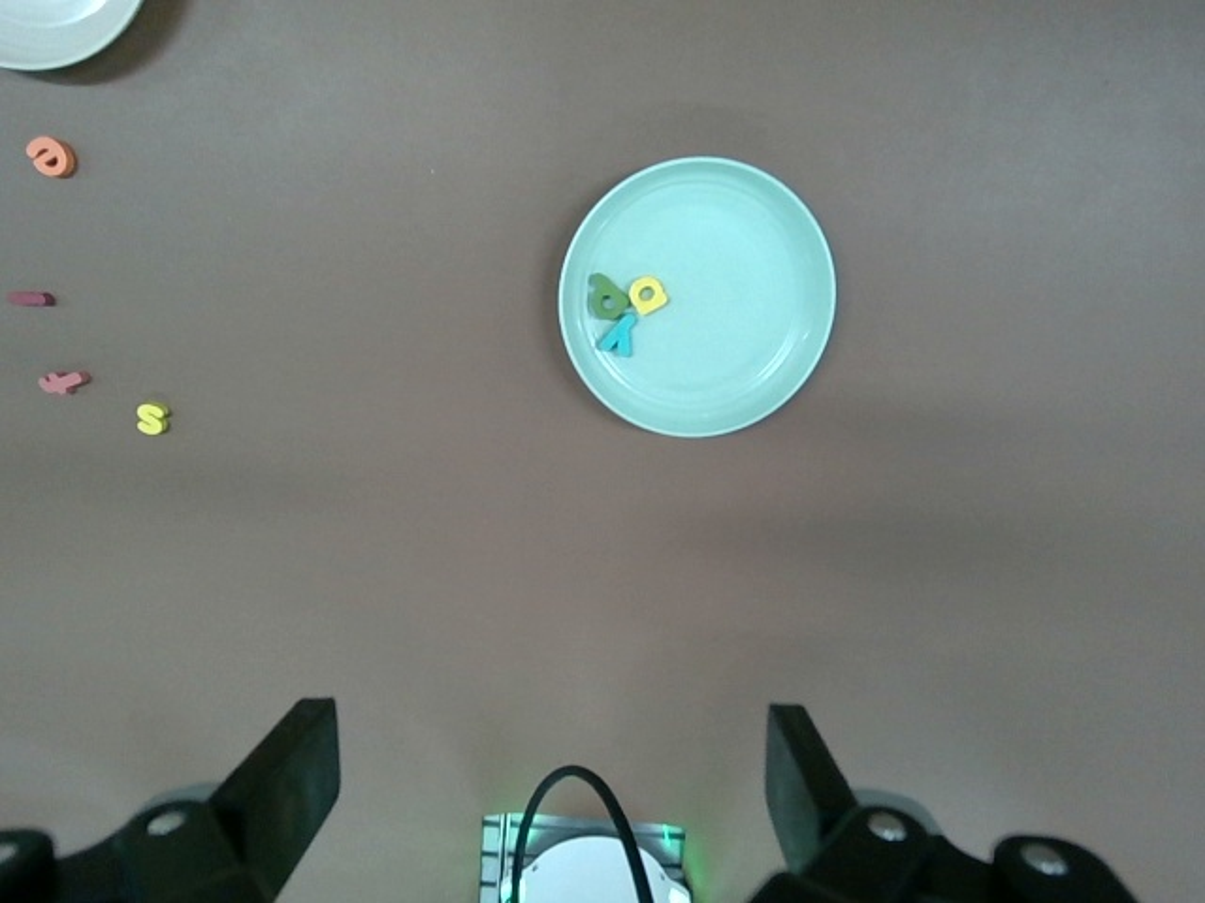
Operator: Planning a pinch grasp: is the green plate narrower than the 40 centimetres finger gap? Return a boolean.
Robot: True
